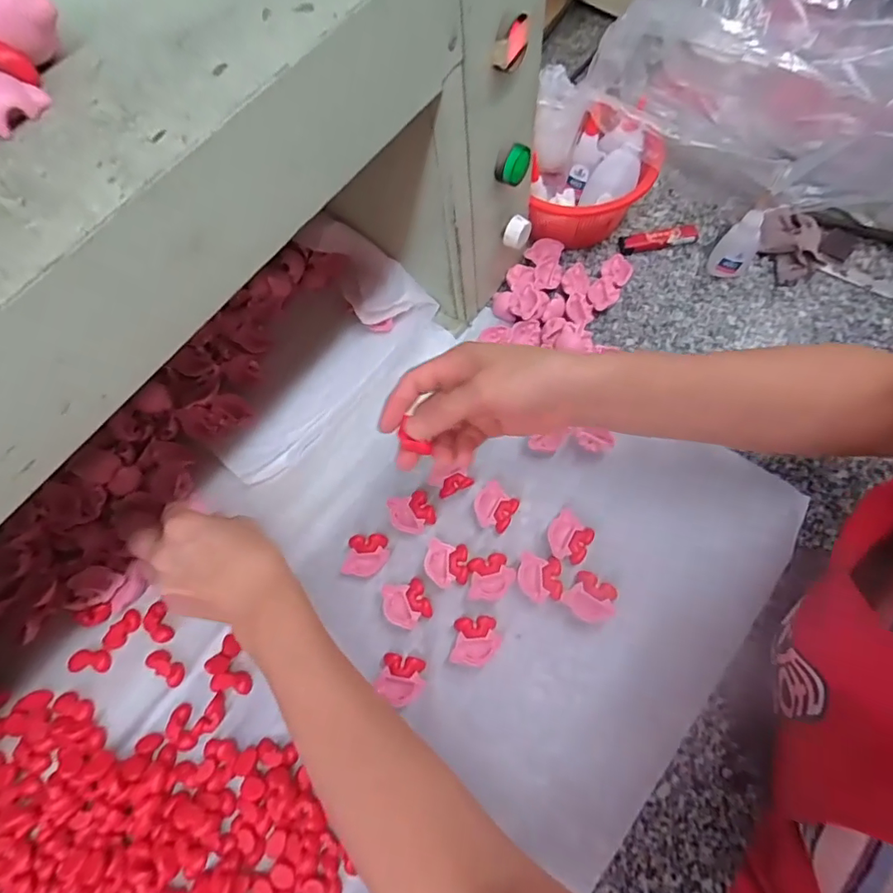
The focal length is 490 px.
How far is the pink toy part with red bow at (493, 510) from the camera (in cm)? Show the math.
Opposite edges: (503, 489), (480, 526)
True size ≈ 3.5 cm
Size in pixels = √((503 - 480)² + (526 - 489)²) = 44 px
Depth = focal length × true size / size in pixels = 490 × 3.5 / 44 = 39.0 cm
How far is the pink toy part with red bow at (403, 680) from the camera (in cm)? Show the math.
Opposite edges: (399, 653), (399, 708)
True size ≈ 4.0 cm
Size in pixels = 708 - 653 = 55 px
Depth = focal length × true size / size in pixels = 490 × 4.0 / 55 = 35.6 cm
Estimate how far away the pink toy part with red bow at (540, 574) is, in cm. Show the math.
Opposite edges: (535, 555), (535, 602)
True size ≈ 3.6 cm
Size in pixels = 602 - 555 = 47 px
Depth = focal length × true size / size in pixels = 490 × 3.6 / 47 = 37.5 cm
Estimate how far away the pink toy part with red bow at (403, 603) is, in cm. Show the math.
Opposite edges: (412, 578), (412, 628)
True size ≈ 3.9 cm
Size in pixels = 628 - 578 = 50 px
Depth = focal length × true size / size in pixels = 490 × 3.9 / 50 = 38.2 cm
